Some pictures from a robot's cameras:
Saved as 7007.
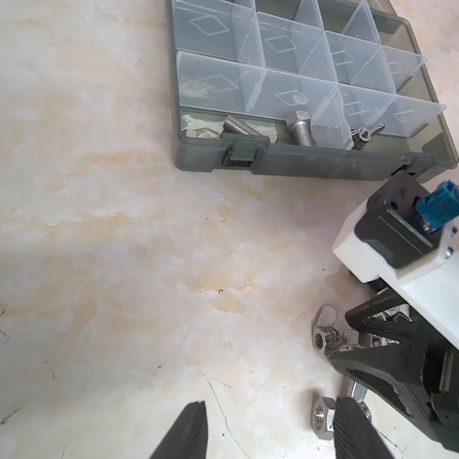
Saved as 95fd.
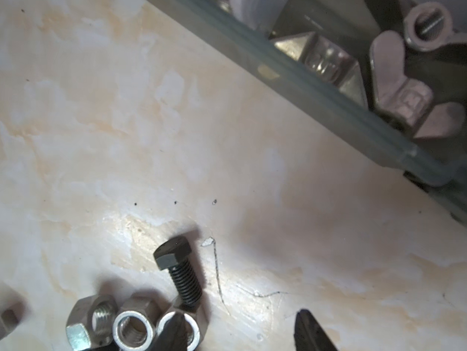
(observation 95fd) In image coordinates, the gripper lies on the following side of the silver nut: right.
